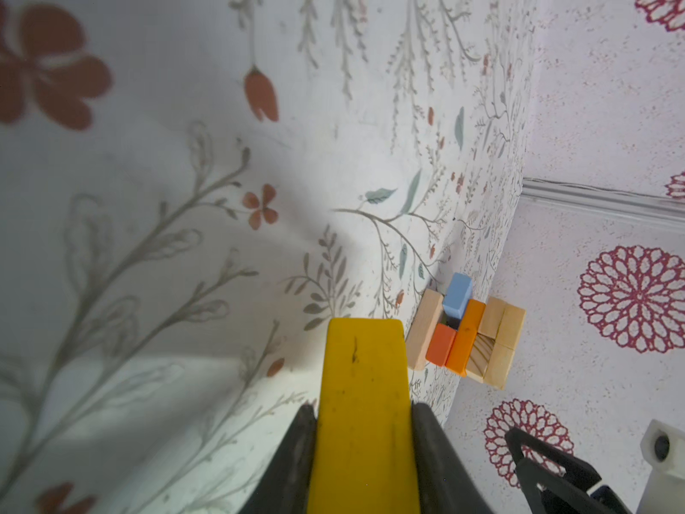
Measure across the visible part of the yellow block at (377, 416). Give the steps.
Physical span ≈ 2.7 cm
Endpoints: (319, 416), (410, 416)
Apparent span = 410 - 319 = 91 px
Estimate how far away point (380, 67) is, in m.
0.111
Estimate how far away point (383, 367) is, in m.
0.098
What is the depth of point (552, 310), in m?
0.667
